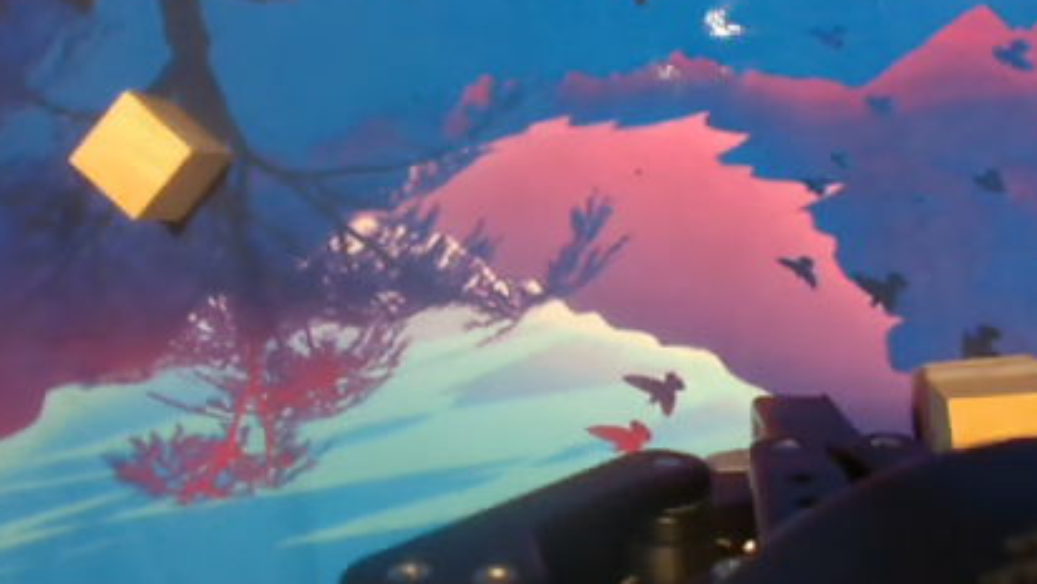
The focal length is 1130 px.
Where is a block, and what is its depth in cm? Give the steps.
Location: (149, 157)
Endpoints: (100, 118), (199, 200)
Apparent size = √((199 - 100)² + (200 - 118)²) = 129 px
Physical size ≈ 4.1 cm
Distance from the camera = focal length · physical size / apparent size = 1130 · 4.1 / 129 = 35.9 cm
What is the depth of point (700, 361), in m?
0.367
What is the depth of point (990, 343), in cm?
35.5
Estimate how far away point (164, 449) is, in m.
0.391
